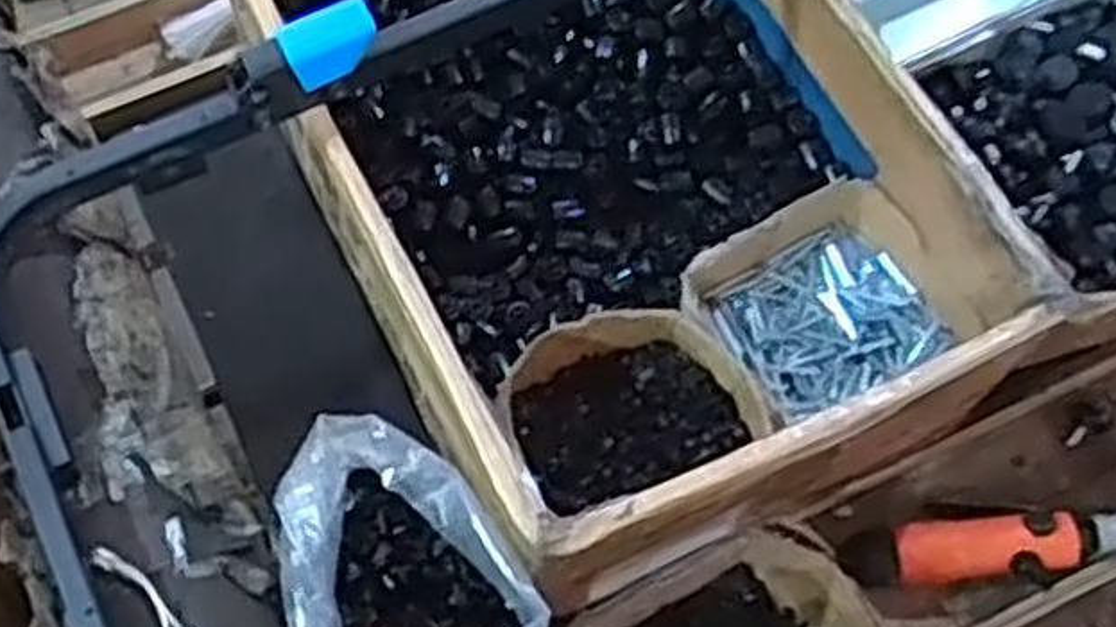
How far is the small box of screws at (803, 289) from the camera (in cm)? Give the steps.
Edge pixels: (707, 335), (906, 227)
True span ≈ 15.1 cm
Span in the image = √((906 - 707)² + (335 - 227)²) = 226 px
Focal length ≈ 1290 px
Distance = focal length × true span / span in the image = 1290 × 15.1 / 226 = 86.2 cm
